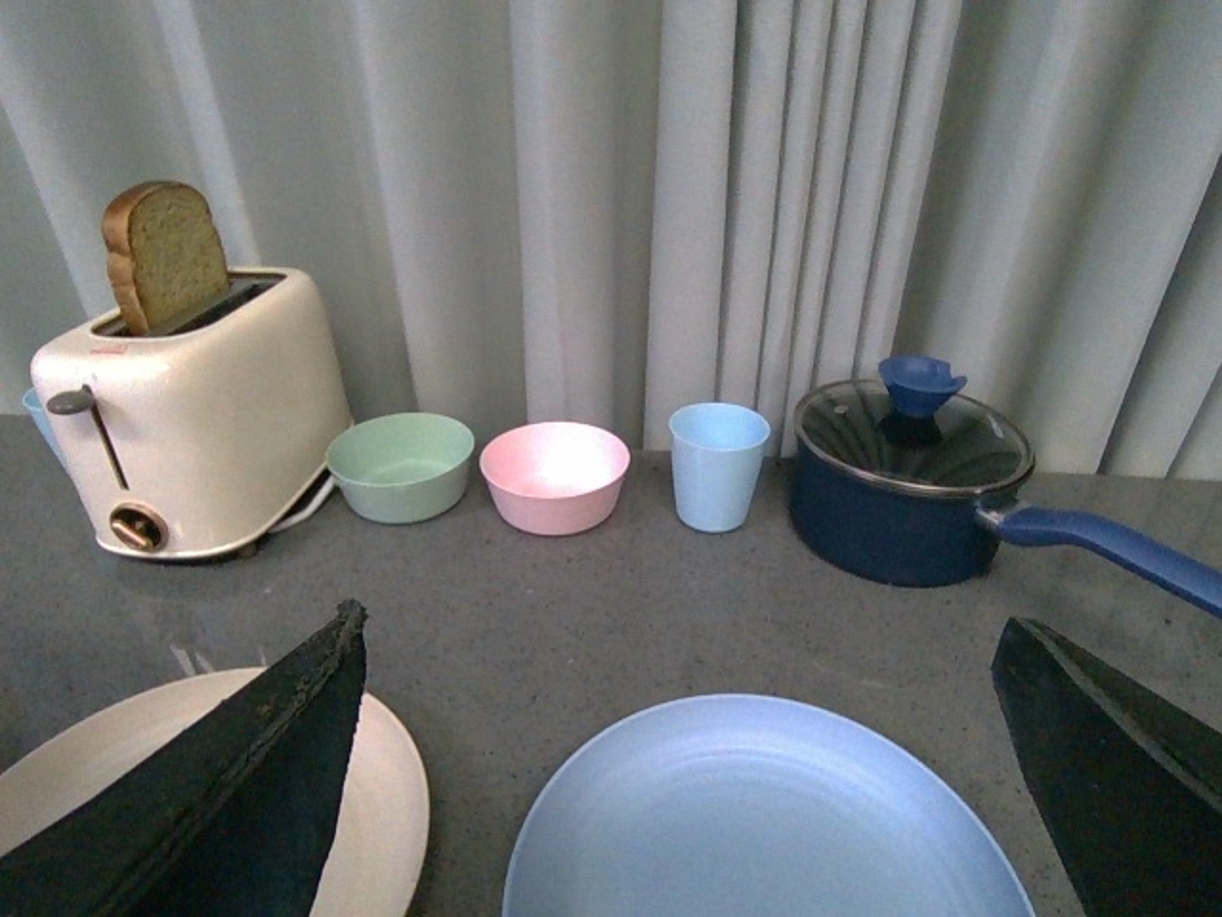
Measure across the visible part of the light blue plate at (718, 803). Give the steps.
Actual size ≈ 20.6 cm
Opposite edges: (533, 806), (967, 806)
Size in pixels = 967 - 533 = 434 px
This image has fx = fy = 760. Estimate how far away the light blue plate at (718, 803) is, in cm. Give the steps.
Distance = focal length * actual size / size in pixels = 760 * 20.6 / 434 = 36.1 cm
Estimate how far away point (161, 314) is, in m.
0.540
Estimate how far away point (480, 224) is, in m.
0.636
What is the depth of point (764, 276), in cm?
61.2
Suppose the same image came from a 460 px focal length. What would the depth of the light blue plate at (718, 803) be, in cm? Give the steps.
Distance = focal length * actual size / size in pixels = 460 * 20.6 / 434 = 21.8 cm
